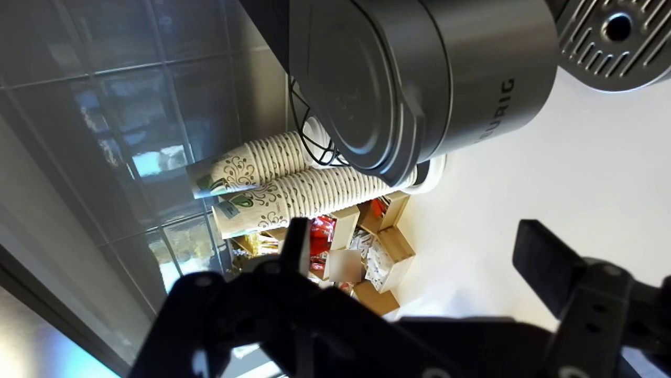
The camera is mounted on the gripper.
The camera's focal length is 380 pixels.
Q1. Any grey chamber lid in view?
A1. yes

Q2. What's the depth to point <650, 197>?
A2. It's about 421 millimetres away.

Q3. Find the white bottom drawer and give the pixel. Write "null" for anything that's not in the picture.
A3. null

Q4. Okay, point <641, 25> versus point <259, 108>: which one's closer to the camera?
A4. point <641, 25>

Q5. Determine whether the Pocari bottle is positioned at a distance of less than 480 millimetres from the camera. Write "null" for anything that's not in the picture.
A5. null

